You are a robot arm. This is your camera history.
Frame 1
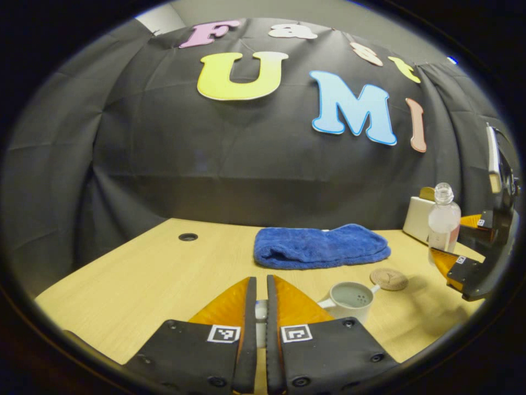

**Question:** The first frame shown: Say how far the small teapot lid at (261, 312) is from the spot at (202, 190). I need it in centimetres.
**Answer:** 56.4 cm

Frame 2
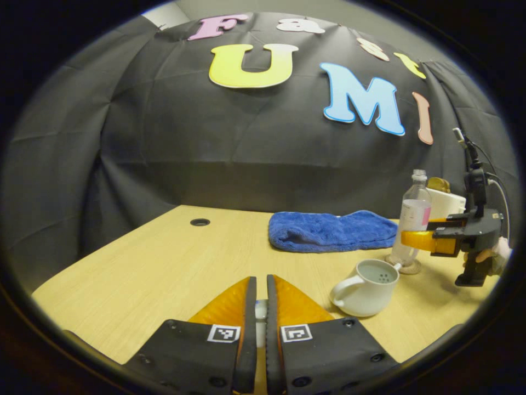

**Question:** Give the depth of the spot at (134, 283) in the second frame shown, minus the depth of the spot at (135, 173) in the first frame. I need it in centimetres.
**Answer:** -34.3 cm

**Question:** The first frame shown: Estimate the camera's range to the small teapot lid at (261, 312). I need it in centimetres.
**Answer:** 8.3 cm

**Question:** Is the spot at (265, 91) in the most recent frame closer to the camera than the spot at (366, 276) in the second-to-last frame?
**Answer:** no

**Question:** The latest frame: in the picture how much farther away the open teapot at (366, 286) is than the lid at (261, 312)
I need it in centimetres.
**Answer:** 7.0 cm

